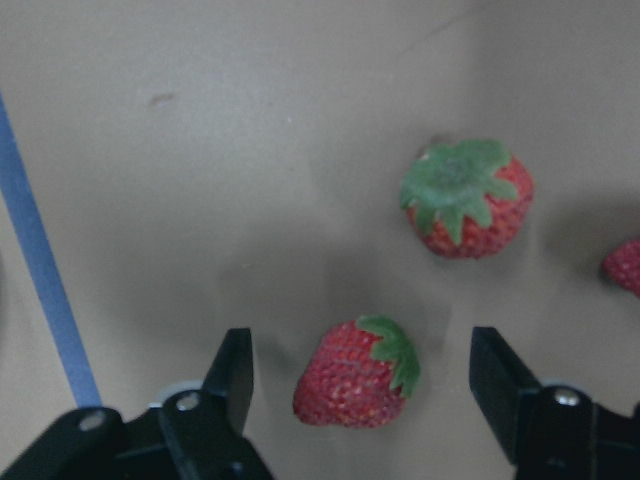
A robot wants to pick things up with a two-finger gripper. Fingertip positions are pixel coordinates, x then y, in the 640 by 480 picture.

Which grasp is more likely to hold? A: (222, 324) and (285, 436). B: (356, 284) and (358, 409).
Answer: B

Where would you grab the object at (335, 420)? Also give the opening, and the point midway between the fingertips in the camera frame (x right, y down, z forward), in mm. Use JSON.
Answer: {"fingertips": [[270, 304], [446, 402]], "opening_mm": 68, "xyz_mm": [11, 38, 150]}

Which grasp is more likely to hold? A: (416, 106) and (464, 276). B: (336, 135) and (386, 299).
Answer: A

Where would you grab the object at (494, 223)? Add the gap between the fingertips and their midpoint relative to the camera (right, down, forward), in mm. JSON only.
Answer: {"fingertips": [[382, 250], [543, 124]], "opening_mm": 55, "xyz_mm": [36, -13, 130]}

